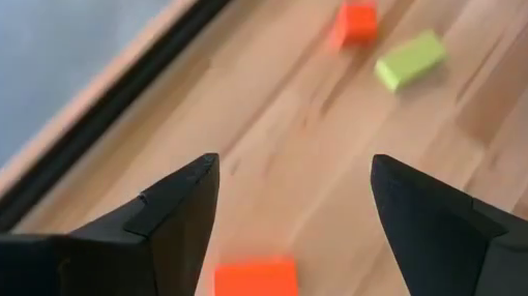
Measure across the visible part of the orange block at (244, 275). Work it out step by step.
Actual size ≈ 6.2 cm
Endpoints: (212, 275), (296, 275)
Size in pixels = 296 − 212 = 84 px
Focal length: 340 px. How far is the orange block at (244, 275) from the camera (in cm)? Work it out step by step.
Depth = focal length × actual size / size in pixels = 340 × 6.2 / 84 = 25.1 cm
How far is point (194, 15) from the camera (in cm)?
31.2
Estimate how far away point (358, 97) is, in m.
0.31
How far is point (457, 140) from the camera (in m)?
0.30
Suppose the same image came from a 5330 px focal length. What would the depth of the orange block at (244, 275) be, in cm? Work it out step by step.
Depth = focal length × actual size / size in pixels = 5330 × 6.2 / 84 = 393.4 cm
